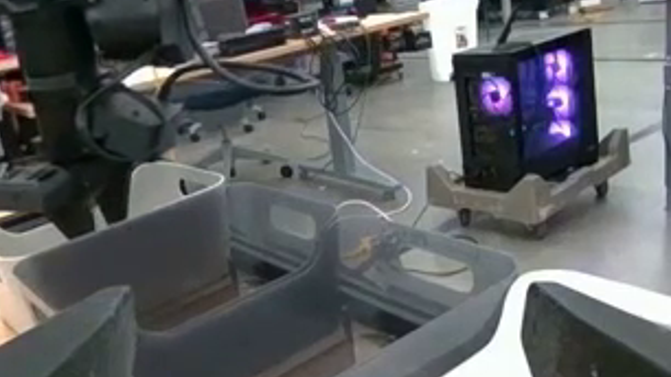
The camera sees the spot at pixel (437, 145) at a depth of 312.9 centimeters.
Checking the spot at pixel (55, 9) against the spot at pixel (455, 360), the one with less depth is the spot at pixel (455, 360).
distance from the spot at pixel (628, 115) to the spot at pixel (351, 281) is roughly 290.5 centimeters
The camera is separated from the spot at pixel (628, 115) by 311.2 centimeters.
With the spot at pixel (154, 310) set to zero depth, the spot at pixel (590, 82) sits at 192.5 centimeters.
The scene depth at the spot at pixel (351, 281) is 49.1 centimeters.
Taking depth into account, the spot at pixel (154, 310) and the spot at pixel (590, 82) are 220.8 centimeters apart.
